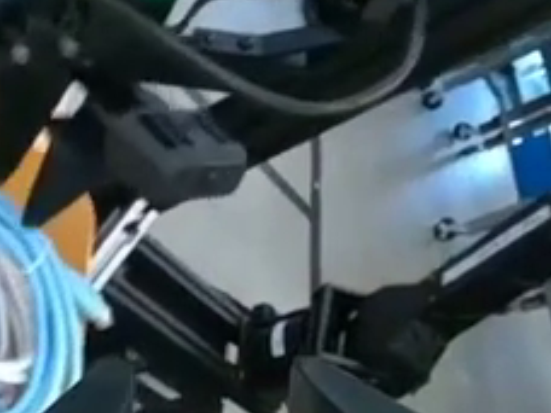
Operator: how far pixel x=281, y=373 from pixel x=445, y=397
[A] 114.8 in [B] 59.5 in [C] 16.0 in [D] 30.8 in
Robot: [A] 114.8 in
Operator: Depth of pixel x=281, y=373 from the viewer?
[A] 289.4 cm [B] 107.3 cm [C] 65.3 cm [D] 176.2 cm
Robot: [C] 65.3 cm
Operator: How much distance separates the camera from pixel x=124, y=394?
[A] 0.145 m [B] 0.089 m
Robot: [B] 0.089 m
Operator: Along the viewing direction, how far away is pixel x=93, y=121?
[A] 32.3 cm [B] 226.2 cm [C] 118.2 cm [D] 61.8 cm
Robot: [A] 32.3 cm
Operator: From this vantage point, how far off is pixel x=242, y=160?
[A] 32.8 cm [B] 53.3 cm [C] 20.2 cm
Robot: [A] 32.8 cm
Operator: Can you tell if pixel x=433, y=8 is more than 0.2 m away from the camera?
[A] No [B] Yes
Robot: [B] Yes
